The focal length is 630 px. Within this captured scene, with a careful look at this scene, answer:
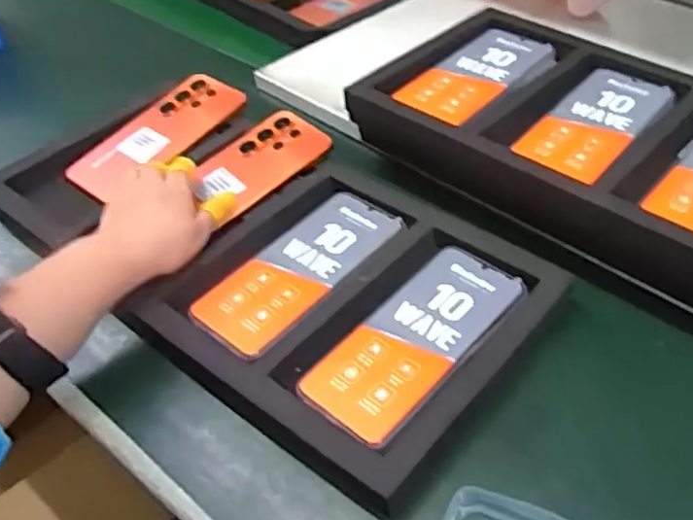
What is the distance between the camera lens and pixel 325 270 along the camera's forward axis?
506mm

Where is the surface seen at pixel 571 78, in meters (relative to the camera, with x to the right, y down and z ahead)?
(0.207, -0.166, 0.566)

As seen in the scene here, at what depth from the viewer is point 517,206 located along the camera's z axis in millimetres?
504

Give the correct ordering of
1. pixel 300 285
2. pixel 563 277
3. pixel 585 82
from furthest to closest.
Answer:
1. pixel 585 82
2. pixel 300 285
3. pixel 563 277

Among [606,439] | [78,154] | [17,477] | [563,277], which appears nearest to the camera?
[606,439]

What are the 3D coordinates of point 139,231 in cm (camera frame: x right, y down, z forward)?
(-14.7, -1.9, 49.0)

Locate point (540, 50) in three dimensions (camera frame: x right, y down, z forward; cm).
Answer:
(19.1, -20.3, 60.9)

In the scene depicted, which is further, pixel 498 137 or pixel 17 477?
pixel 17 477

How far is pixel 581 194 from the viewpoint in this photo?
0.441m

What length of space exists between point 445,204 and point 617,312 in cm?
17.2

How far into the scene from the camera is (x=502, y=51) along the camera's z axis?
614 mm

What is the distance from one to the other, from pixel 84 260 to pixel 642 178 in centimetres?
40.6

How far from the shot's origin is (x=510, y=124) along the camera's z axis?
0.519 metres

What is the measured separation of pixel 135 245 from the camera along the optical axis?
0.484 m

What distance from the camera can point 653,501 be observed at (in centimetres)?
35.5

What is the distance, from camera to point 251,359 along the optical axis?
1.486 feet

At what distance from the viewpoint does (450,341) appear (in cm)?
43.8

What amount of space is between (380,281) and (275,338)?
0.088 metres

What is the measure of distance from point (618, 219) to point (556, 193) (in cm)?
5.1

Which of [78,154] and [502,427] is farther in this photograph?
[78,154]

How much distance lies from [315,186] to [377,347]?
188mm

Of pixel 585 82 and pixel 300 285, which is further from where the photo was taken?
pixel 585 82

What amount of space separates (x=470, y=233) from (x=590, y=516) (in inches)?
9.27
